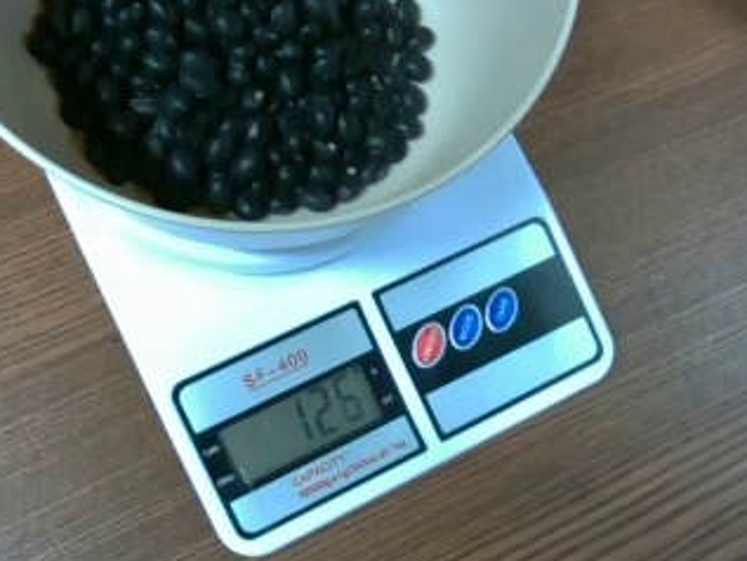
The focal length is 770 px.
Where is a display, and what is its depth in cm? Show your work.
Pixel: (331, 408)
Edge pixels: (230, 462), (370, 388)
Size in pixels = √((370 - 230)² + (462 - 388)²) = 158 px
True size ≈ 5.2 cm
Distance = focal length × true size / size in pixels = 770 × 5.2 / 158 = 25.3 cm
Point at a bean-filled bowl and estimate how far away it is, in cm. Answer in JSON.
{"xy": [253, 83], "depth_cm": 23.6}
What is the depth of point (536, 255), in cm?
27.1
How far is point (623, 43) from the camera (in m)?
0.31
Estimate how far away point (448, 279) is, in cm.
26.5
